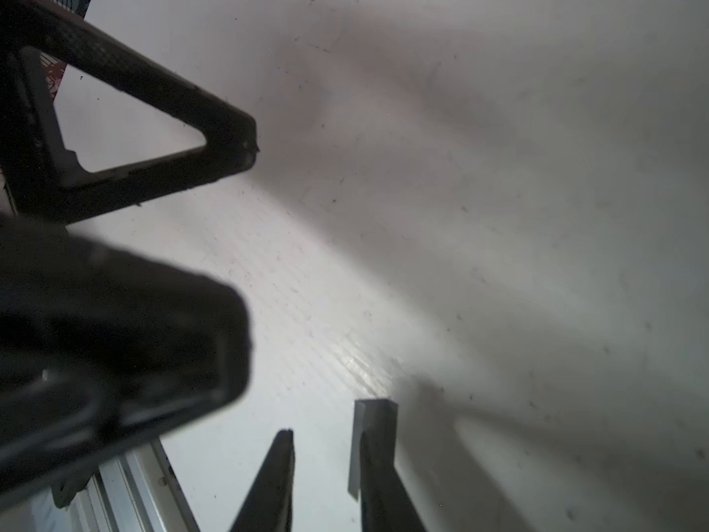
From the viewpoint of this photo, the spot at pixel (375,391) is 12 cm away.
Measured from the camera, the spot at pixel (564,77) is 10 cm away.
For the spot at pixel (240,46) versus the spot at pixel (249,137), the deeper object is the spot at pixel (240,46).
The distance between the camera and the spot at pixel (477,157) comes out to 11 cm.
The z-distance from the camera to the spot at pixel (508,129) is 11 cm.
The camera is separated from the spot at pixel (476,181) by 11 cm.
